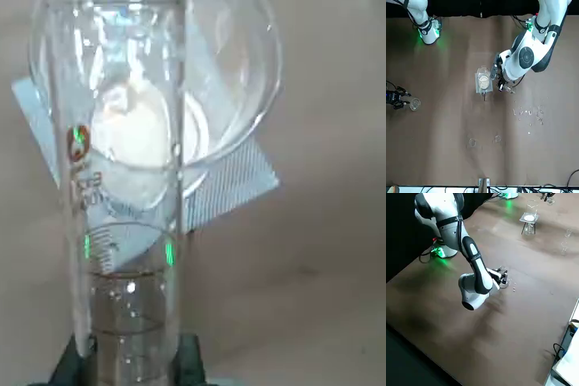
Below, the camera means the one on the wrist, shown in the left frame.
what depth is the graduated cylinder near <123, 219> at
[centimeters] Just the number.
10.0

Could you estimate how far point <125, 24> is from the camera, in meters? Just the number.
0.093

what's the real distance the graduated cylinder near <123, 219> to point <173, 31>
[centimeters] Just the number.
4.2

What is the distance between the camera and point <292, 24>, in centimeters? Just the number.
46.0

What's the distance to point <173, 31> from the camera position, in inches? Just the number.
3.8

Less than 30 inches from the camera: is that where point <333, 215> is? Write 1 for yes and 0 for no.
1

